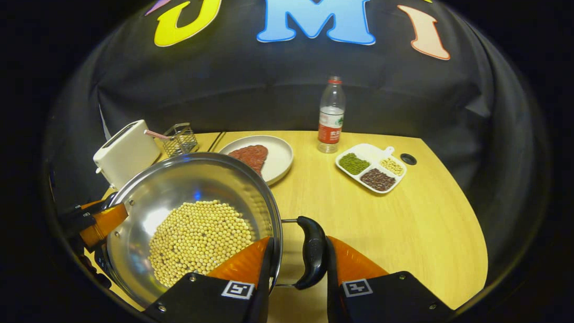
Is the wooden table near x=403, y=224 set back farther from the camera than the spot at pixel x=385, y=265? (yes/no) yes
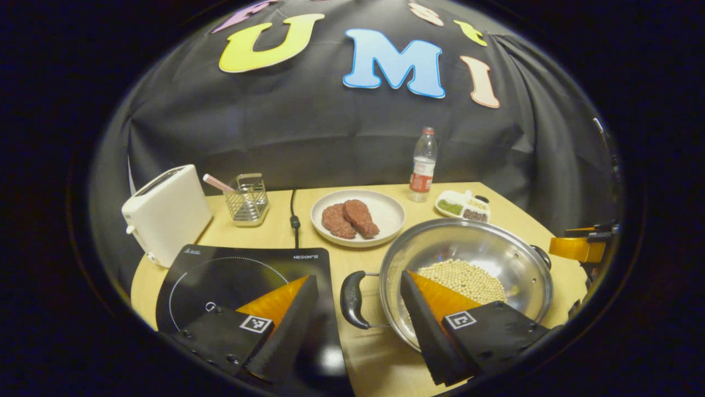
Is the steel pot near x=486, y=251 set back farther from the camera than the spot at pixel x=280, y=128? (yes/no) no
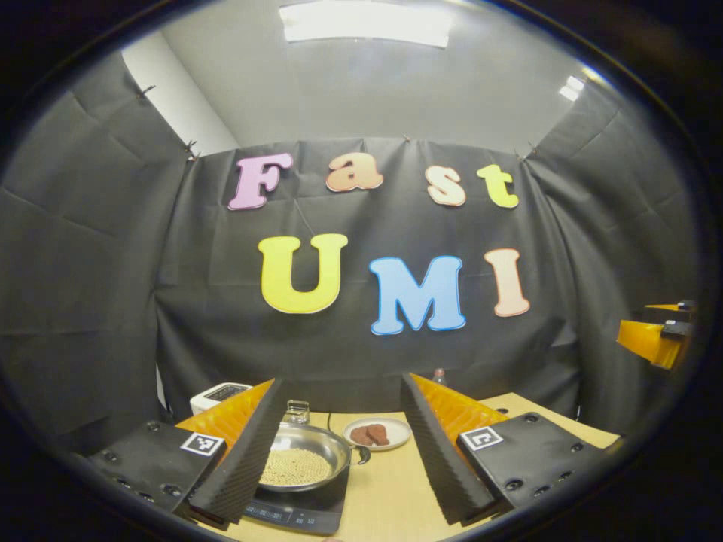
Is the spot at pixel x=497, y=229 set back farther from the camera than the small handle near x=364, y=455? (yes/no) yes
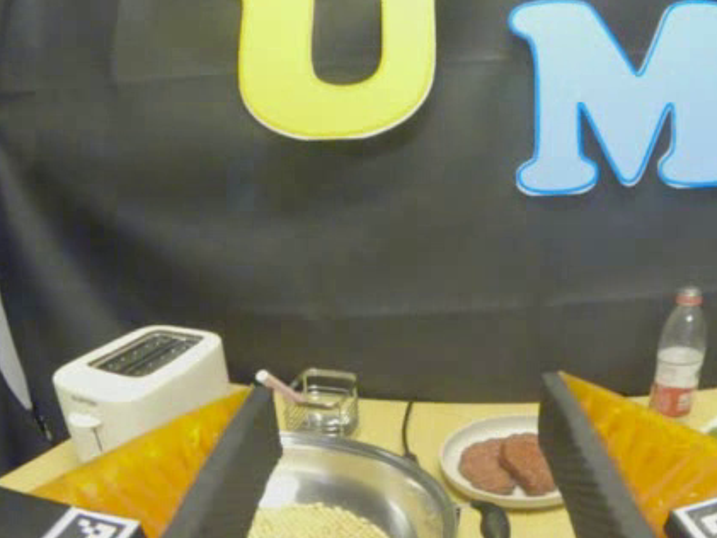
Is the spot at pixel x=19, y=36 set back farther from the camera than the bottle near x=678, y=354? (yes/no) yes
